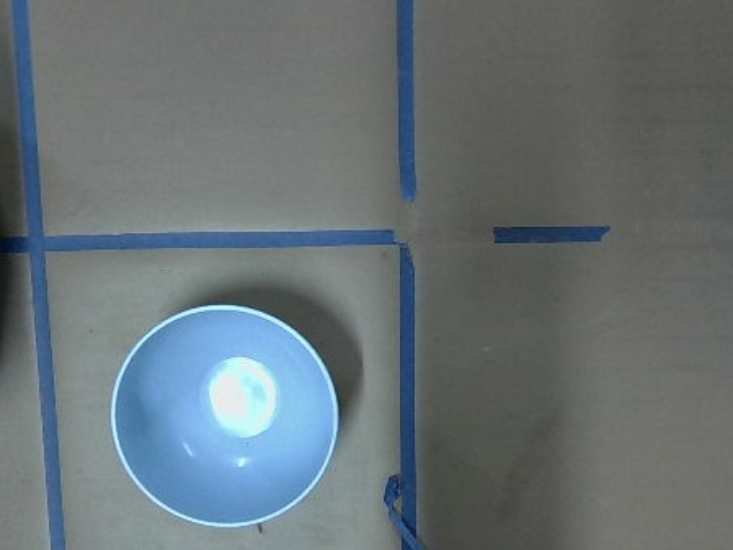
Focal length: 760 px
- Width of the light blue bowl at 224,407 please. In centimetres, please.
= 13.5
